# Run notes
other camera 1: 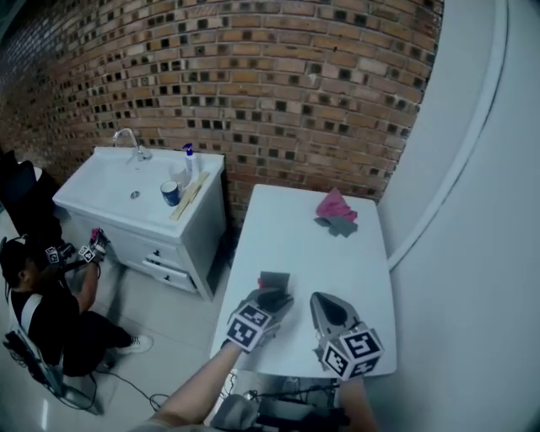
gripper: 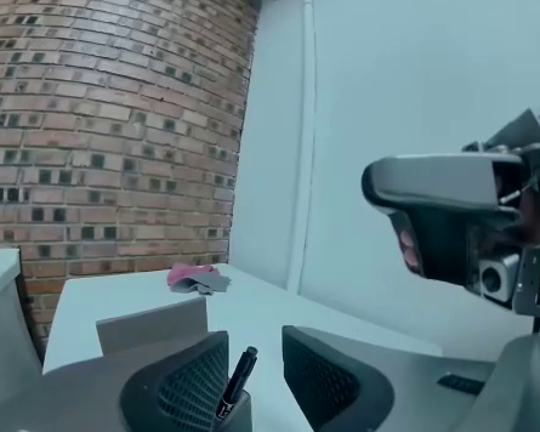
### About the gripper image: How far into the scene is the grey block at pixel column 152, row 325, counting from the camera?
0.09 metres

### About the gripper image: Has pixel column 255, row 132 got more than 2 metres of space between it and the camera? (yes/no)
No

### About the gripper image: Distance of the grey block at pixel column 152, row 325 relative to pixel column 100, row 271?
0.65 metres

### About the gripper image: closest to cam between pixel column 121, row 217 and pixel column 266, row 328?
Pixel column 266, row 328

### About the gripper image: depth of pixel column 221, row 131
0.80 metres

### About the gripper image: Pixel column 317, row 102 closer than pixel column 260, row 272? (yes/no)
Yes

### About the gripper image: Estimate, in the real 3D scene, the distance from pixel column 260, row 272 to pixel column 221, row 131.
0.64 metres

